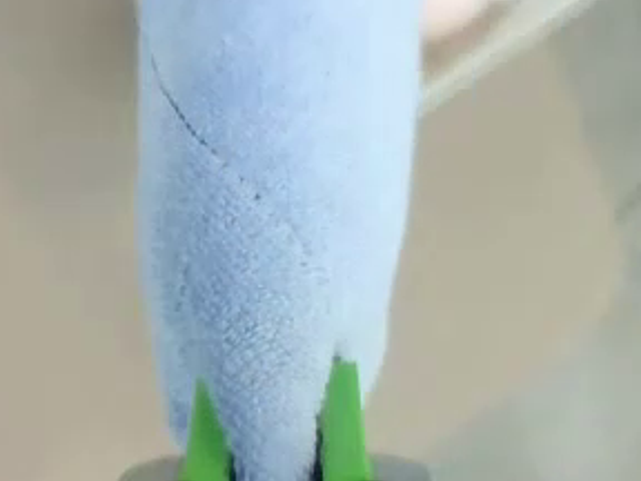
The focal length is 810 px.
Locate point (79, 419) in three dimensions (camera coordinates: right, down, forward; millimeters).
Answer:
(-189, 143, 608)

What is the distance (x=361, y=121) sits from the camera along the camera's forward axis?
0.465ft

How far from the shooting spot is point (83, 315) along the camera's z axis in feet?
1.922

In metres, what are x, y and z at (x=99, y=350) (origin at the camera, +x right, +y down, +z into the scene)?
(-0.168, 0.086, 0.597)

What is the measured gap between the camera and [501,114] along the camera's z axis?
0.654 metres

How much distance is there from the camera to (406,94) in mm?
151

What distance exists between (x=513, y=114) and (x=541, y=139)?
0.124 ft

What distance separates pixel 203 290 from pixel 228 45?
0.139 feet

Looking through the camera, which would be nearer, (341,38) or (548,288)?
(341,38)

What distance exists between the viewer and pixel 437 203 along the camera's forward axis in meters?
0.657

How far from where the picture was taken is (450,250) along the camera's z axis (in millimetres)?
674

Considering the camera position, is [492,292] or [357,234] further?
[492,292]

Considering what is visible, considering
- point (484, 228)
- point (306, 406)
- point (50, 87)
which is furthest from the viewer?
point (484, 228)

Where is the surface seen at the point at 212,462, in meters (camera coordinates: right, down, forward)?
(-0.016, 0.034, 0.119)

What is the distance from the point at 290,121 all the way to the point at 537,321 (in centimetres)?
63.3

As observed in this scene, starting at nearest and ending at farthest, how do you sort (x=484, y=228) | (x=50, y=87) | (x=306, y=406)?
1. (x=306, y=406)
2. (x=50, y=87)
3. (x=484, y=228)

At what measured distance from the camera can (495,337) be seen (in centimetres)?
71.6

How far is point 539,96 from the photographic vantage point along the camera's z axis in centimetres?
66.2

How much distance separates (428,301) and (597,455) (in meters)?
1.666

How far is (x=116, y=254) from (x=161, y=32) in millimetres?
458

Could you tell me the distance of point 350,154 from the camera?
0.140m

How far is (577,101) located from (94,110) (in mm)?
1455

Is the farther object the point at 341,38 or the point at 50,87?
the point at 50,87
